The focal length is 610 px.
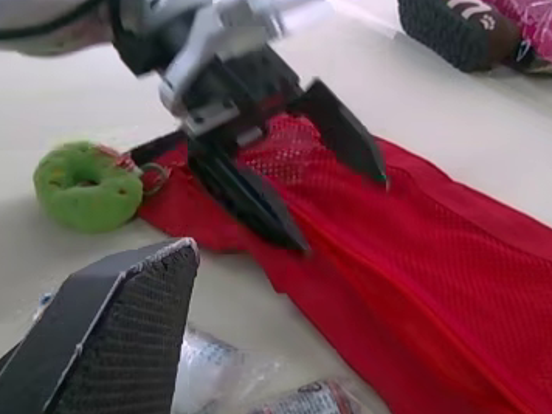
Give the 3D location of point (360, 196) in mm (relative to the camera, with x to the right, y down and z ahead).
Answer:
(53, -7, 376)

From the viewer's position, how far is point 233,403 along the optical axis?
0.267 m

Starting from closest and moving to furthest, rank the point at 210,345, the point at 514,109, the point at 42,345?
1. the point at 42,345
2. the point at 210,345
3. the point at 514,109

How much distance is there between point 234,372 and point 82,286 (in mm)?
216

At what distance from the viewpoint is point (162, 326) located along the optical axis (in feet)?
0.288

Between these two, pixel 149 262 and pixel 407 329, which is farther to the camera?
pixel 407 329

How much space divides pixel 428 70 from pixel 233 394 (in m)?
0.445

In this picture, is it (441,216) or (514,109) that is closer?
(441,216)

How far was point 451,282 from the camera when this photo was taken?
12.57 inches

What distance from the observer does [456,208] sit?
385mm

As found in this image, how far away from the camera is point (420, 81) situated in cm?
59.0

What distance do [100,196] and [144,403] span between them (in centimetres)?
29.2

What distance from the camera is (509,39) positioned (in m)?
0.582

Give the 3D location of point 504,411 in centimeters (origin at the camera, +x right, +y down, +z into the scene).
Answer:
(9.9, 8.9, 25.1)

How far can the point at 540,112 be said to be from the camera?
0.548m

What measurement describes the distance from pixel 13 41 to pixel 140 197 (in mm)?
106

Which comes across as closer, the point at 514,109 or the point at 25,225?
the point at 25,225

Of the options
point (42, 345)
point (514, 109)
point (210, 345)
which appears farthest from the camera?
point (514, 109)

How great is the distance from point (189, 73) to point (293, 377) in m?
0.159

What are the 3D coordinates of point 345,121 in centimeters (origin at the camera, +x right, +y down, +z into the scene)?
(4.1, -5.1, 36.0)

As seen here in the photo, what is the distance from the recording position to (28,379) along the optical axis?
0.063 m

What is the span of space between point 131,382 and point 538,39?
602 millimetres

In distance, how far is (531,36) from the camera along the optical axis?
58.2cm
